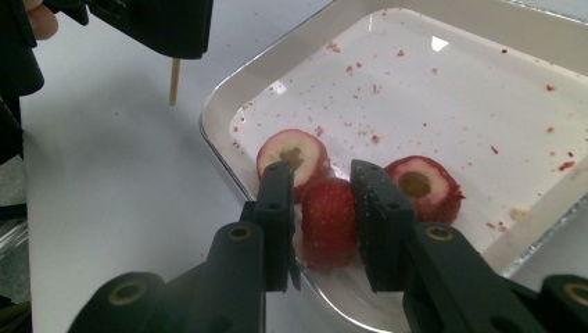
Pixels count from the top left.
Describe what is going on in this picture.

A black gripper is reaching down with its two fingers around a small red, fruit-like piece, with two more red pieces showing pale cut faces close by. They are at the edge of a shallow light-coloured tray scattered with reddish crumbs. At the top left, part of a hand is visible by another black device, with a thin wooden stick below it.

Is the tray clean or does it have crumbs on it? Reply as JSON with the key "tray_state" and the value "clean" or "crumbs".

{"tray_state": "crumbs"}

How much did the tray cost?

The photo doesn't show what the tray cost, so I can't tell.

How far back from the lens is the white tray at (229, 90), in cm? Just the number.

16.9

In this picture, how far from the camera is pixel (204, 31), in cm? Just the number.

9.3

